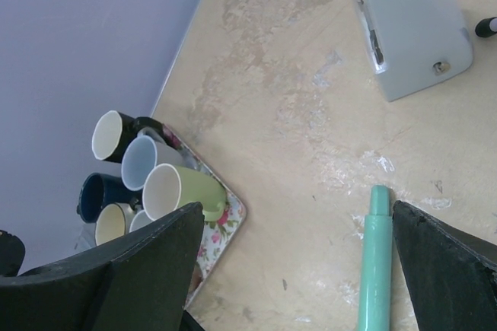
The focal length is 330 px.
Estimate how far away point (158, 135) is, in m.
0.552
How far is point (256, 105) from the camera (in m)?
0.529
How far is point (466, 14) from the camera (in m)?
0.384
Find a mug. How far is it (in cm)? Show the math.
Pixel: (179, 186)
Edges: (143, 191), (226, 193)
Apparent size = sqrt((226 - 143)^2 + (193 - 191)^2) = 83 px
Real size: about 11.7 cm
Distance = focal length * real size / apparent size = 330 * 11.7 / 83 = 46.5 cm
